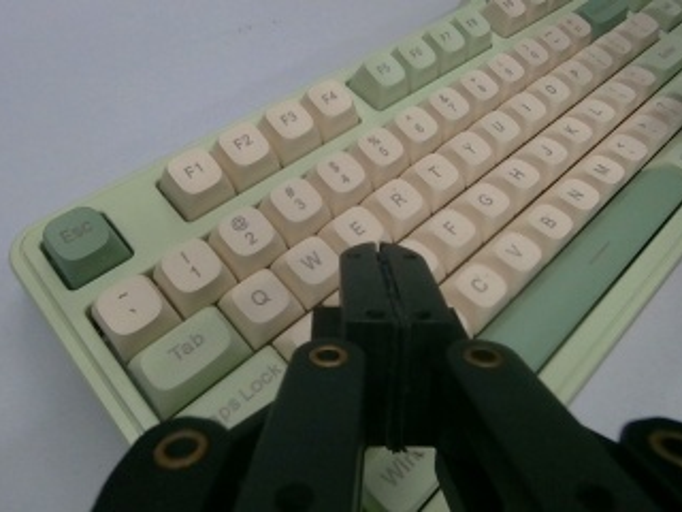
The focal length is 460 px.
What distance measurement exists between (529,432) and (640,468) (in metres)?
0.015

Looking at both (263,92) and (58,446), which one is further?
(263,92)

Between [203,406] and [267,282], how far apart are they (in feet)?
0.121

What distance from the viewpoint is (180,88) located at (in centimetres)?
22.1

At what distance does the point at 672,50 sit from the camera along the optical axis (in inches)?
8.76

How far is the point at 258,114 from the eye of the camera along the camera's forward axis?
0.166 m

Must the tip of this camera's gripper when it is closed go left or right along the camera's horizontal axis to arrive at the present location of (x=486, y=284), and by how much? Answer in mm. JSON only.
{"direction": "right", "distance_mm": 37}

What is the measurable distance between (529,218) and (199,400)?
117mm

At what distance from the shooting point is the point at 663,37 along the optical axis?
0.238 metres

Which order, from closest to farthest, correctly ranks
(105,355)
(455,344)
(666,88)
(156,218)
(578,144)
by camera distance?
(455,344) → (105,355) → (156,218) → (578,144) → (666,88)

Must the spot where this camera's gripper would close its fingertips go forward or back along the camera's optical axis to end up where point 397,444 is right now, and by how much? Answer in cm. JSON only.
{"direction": "back", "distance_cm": 3.5}

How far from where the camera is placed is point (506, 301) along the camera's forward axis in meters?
0.140

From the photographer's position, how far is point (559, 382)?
0.131 metres

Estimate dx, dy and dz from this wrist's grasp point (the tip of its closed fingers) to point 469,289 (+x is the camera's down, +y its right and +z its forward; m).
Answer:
(0.002, 0.032, 0.025)

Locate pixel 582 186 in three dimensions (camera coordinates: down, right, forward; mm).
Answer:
(-25, 86, 167)

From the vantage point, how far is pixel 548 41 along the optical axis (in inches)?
8.21

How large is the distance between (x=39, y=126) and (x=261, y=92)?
0.100 m

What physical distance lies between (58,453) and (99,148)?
124 mm

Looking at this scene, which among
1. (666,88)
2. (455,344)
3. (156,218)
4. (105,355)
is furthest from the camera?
(666,88)

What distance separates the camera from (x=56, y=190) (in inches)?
7.11

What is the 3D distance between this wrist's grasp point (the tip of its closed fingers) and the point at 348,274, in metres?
0.025

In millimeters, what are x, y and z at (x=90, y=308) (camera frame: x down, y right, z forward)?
(14, -69, 126)

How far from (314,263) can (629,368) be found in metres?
0.116

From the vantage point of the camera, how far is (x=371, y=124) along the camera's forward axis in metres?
0.176

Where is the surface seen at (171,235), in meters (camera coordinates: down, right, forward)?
(-0.006, -0.052, 0.140)

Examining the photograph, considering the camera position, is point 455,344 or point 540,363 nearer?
point 455,344
